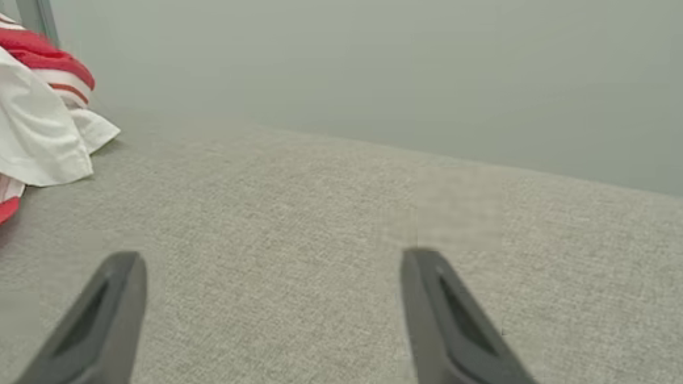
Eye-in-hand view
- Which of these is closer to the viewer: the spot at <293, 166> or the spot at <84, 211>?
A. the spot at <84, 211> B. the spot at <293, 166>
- A
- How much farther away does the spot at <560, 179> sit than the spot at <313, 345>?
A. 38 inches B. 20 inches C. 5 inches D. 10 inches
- C
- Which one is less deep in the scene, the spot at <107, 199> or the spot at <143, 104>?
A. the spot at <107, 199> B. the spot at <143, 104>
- A
